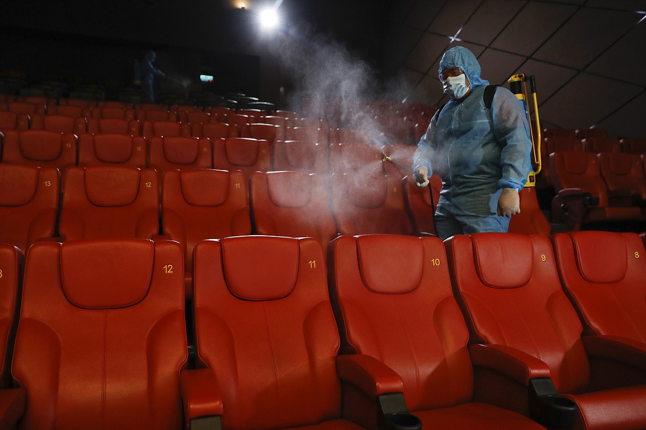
nearest pick (point (421, 351), the backpack sprayer at (535, 140)): Point (421, 351).
nearest pick (the seat armrest at (509, 362), the person in background at (474, 151)): The seat armrest.
nearest pick (point (488, 187), the red cinema seat at (270, 334)): The red cinema seat at (270, 334).
depth of point (236, 286): 1.89m.
point (533, 333) camera depth: 2.09m.
dist the person in background at (474, 151) to the red cinema seat at (270, 334): 1.27m.
spatial distance the backpack sprayer at (535, 140) to the seat armrest at (509, 362): 1.53m.
